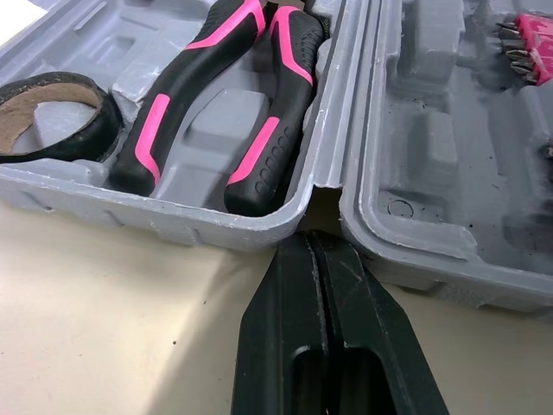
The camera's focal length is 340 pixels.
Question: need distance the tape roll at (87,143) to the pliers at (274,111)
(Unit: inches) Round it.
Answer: About 2 inches.

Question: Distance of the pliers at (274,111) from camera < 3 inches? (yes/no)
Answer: no

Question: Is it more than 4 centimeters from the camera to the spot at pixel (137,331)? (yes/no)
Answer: yes

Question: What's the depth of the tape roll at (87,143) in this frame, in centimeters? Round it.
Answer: The tape roll at (87,143) sits about 10 centimeters away.

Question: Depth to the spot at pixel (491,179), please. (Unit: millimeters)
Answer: Approximately 109 millimeters.

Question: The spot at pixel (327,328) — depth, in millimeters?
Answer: Its depth is about 60 millimeters.

